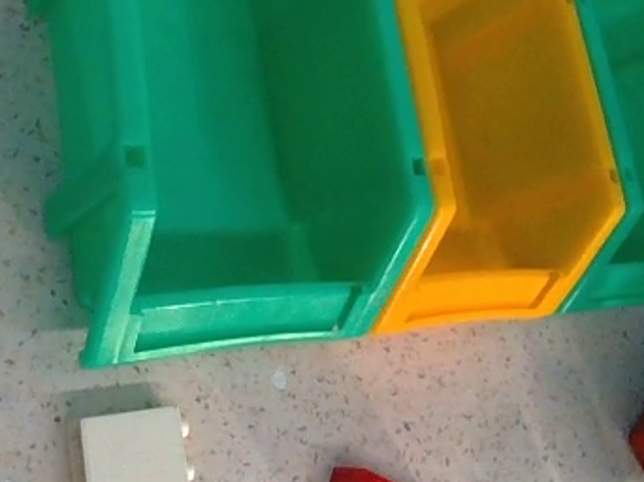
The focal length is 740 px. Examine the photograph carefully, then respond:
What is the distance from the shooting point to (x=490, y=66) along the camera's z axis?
1.287 feet

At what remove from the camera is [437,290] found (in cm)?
31.8

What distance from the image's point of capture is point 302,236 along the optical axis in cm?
31.9

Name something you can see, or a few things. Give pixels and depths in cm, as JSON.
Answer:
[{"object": "yellow-orange bin", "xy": [496, 123], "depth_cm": 39.1}, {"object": "green bin", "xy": [232, 123], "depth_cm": 32.4}, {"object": "white brick", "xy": [132, 458], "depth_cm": 24.8}]

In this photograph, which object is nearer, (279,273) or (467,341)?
(279,273)

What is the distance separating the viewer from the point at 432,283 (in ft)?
1.026

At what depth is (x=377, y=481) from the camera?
30.1cm

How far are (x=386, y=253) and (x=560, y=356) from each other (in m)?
0.194

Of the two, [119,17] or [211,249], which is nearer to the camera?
[119,17]

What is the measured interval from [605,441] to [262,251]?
9.56 inches

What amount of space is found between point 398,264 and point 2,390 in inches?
5.92

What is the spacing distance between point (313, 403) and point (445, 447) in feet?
0.260

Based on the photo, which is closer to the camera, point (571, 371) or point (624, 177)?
point (624, 177)

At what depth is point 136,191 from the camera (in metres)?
0.203

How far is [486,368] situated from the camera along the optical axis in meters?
0.390

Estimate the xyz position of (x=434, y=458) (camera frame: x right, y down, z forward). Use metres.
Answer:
(0.052, 0.102, 0.354)

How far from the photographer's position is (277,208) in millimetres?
327

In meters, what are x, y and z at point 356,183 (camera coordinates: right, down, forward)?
(0.013, -0.022, 0.289)
